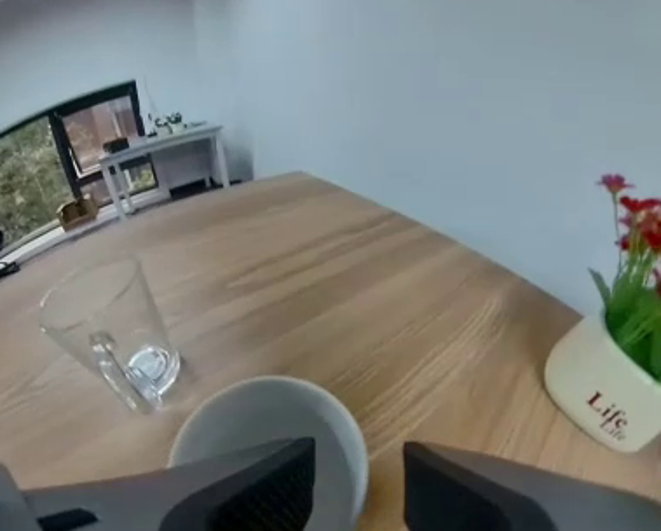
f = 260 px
Along the viewing direction, how far away is pixel x=489, y=351, in cm? Reply in plain English.
Answer:
It's roughly 21.6 cm from the lens.
depth from camera for the table near x=372, y=290
(in cm) Reply in plain English.
Answer:
Somewhere near 29.4 cm.
The table near x=372, y=290 and pixel x=489, y=351: distance, in cm? Reply in plain English.
Answer:
It's about 14.2 cm.
Seen from the camera, which is farther off, pixel x=152, y=165 or pixel x=168, y=222? Reply in plain English.
Answer:
I think pixel x=152, y=165.
I want to know how far pixel x=449, y=470 is from the camera. (in cm) Reply in plain English.
Answer:
5.9 cm or so.
Find the distance between pixel x=391, y=310 and pixel x=166, y=131. (in cm) Reply in plain English.
Answer:
My estimate is 266.6 cm.
Depth ordering question: pixel x=485, y=475 in front of pixel x=166, y=131 relative to the camera? Reply YES or NO.
Answer:
YES
